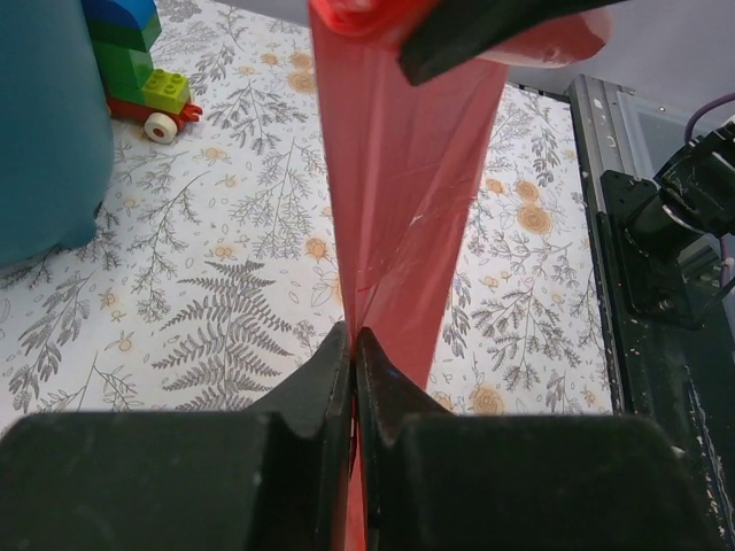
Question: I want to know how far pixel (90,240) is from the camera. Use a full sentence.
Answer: The camera is separated from pixel (90,240) by 36.6 centimeters.

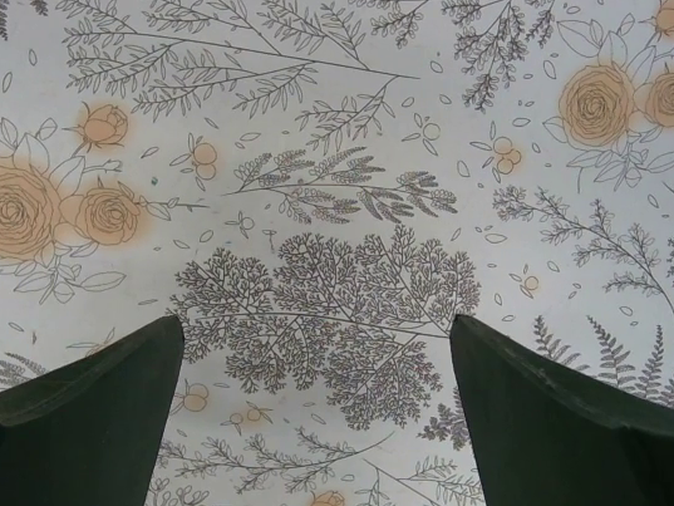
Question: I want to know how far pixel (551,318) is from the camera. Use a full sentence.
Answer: The camera is separated from pixel (551,318) by 26.4 centimeters.

